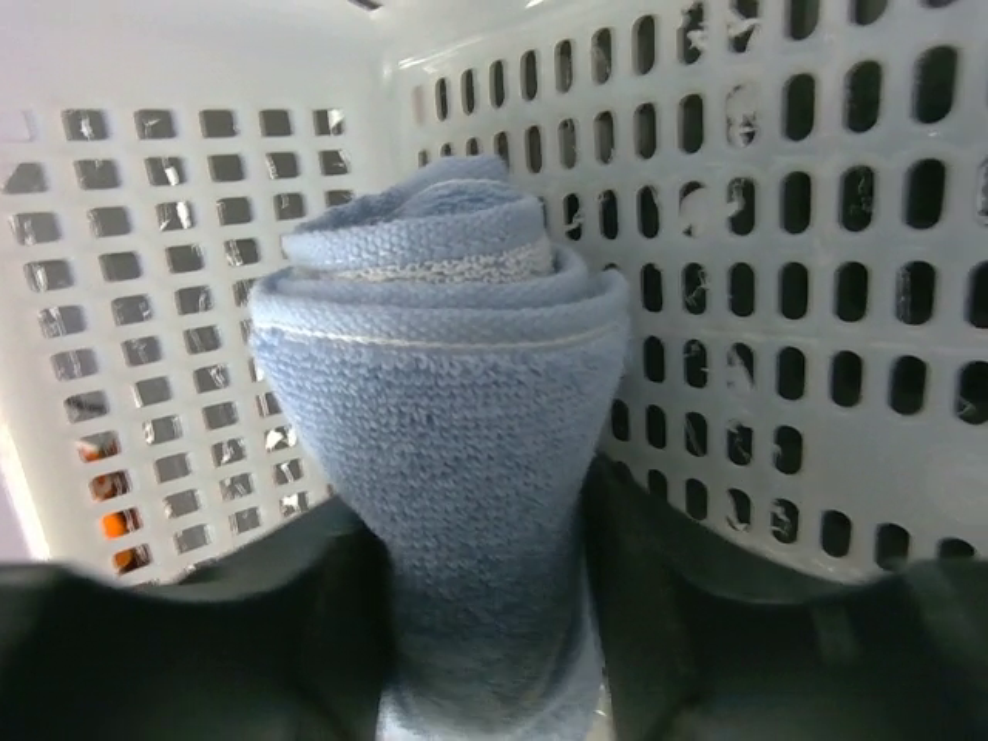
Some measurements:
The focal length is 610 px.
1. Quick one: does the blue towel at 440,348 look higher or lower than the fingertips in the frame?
In the frame, the blue towel at 440,348 appears higher than the fingertips.
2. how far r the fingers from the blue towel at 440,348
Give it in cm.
I estimate 6.9 cm.
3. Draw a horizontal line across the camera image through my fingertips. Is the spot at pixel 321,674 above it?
No.
